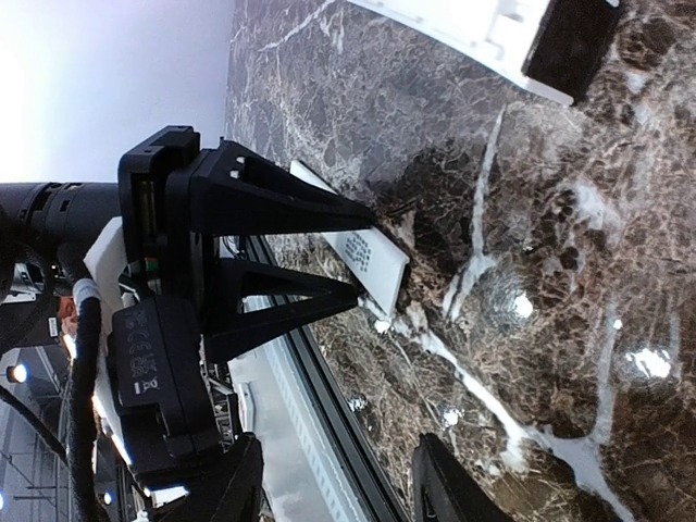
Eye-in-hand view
> Estimate how far from the lens the slim white plastic remote control @ x=378, y=265 is.
A. 5 centimetres B. 8 centimetres C. 16 centimetres D. 11 centimetres
C
> Estimate how far from the lens the spot at x=143, y=170 is.
A. 1 centimetre B. 11 centimetres C. 2 centimetres D. 5 centimetres
B
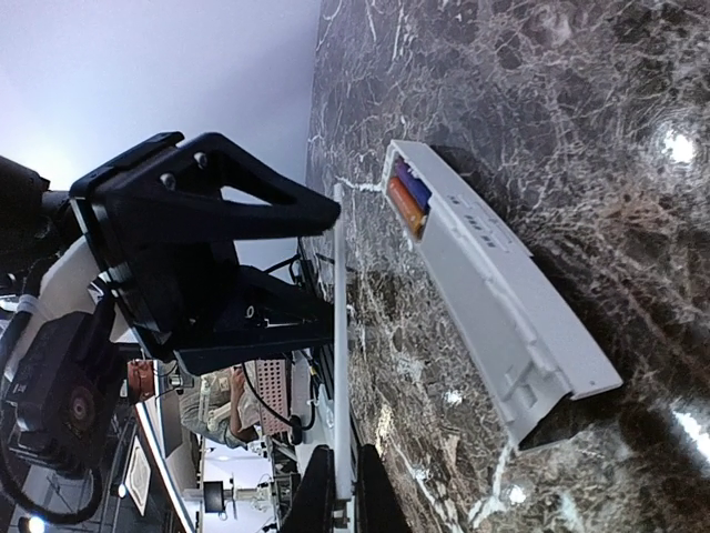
> Estimate how far from the lens the orange battery @ x=403, y=208 is.
A. 17 centimetres B. 29 centimetres C. 49 centimetres D. 10 centimetres
A
> Estimate how far from the lens the purple battery @ x=414, y=182 is.
A. 58 centimetres B. 112 centimetres C. 16 centimetres D. 30 centimetres
C
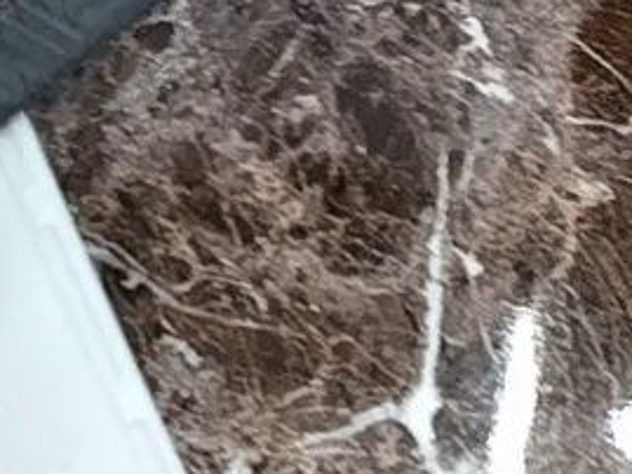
> Estimate how far from the lens the spot at x=557, y=71 is.
A. 33 centimetres B. 98 centimetres C. 169 centimetres D. 57 centimetres
A
> Estimate how far from the lens the spot at x=276, y=313 is.
A. 28 centimetres B. 127 centimetres C. 60 centimetres D. 13 centimetres
A
